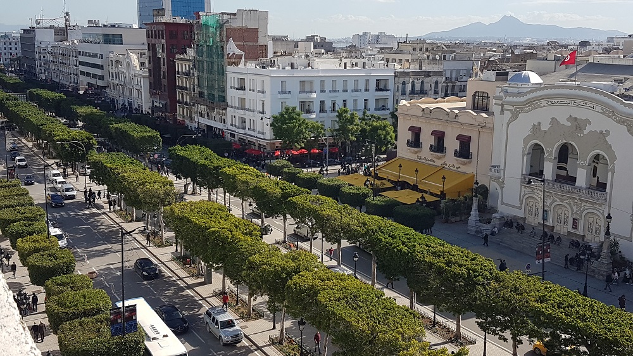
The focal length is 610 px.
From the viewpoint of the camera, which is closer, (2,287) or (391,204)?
(2,287)

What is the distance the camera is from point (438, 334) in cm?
3788

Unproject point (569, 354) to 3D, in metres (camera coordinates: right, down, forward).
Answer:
(11.84, 8.25, 28.69)

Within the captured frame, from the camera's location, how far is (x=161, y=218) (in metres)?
55.8

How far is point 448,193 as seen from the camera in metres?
65.6

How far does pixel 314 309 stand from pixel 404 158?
1897 inches

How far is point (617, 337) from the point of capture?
2727 cm

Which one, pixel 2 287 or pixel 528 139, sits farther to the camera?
pixel 528 139

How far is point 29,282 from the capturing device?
45656 mm

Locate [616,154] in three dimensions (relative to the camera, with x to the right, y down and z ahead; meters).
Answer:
(25.34, -2.00, 51.72)

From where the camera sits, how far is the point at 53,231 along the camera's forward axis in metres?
53.5

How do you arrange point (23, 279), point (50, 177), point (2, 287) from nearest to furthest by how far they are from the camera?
point (2, 287)
point (23, 279)
point (50, 177)

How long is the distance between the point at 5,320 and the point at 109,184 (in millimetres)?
57805

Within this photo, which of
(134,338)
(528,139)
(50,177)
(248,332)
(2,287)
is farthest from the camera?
(50,177)

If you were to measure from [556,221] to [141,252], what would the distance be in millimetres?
37434

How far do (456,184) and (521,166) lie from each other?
7.82 meters

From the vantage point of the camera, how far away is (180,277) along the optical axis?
47.2 meters

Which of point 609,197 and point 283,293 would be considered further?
point 609,197

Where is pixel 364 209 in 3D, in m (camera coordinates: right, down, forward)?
(5.26, 3.52, 67.50)

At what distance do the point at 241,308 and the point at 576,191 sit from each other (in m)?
31.5

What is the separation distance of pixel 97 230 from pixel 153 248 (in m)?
8.28

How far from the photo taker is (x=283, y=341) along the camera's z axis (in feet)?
120

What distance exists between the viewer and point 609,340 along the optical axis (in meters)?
27.4
